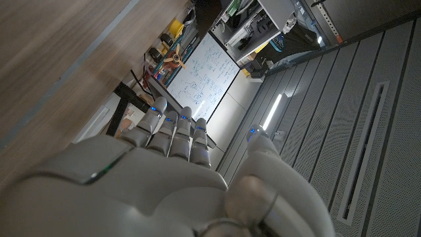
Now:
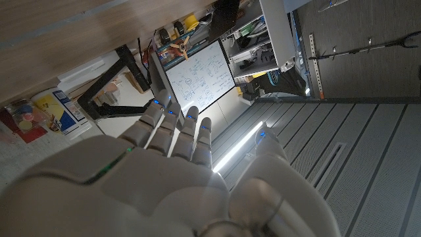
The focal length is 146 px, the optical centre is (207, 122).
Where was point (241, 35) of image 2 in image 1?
[229, 16]
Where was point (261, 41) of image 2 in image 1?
[252, 11]
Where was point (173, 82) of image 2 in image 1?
[179, 92]
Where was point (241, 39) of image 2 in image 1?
[230, 20]
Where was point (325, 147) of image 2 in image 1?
[363, 93]
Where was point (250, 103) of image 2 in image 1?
[261, 79]
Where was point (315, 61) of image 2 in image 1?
[319, 5]
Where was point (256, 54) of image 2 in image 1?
[251, 28]
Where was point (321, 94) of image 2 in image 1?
[338, 38]
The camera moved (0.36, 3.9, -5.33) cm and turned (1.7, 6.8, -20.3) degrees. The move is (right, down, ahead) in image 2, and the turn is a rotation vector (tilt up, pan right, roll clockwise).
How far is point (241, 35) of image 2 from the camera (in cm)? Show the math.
In image 1: (229, 16)
Lens distortion: small, but non-square pixels can throw off triangulation
Estimated depth ≈ 226.2 cm
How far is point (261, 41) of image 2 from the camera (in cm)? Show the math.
In image 1: (252, 11)
Lens distortion: small, but non-square pixels can throw off triangulation
Estimated depth ≈ 210.6 cm
